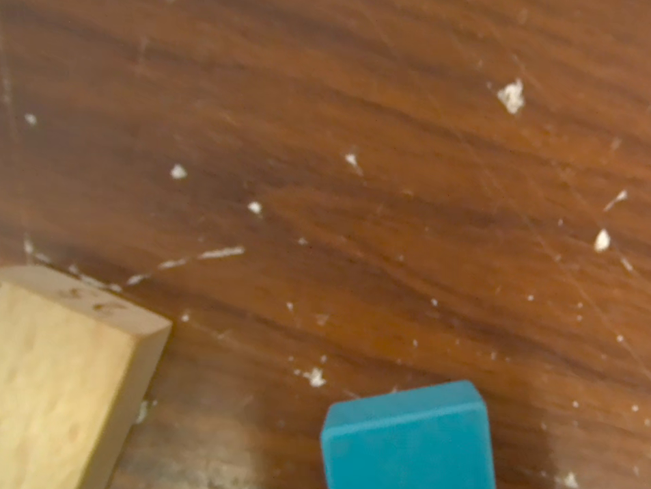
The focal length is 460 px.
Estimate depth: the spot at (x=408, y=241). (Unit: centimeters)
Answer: Somewhere near 8.8 cm.
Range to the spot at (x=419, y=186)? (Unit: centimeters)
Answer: Roughly 8.8 cm.
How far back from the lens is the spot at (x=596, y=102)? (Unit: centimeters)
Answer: Depth: 8.2 cm.
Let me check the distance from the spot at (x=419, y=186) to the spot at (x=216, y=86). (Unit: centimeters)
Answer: About 3.9 cm apart.
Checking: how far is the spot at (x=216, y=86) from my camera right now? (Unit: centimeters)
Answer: 9.1 cm.
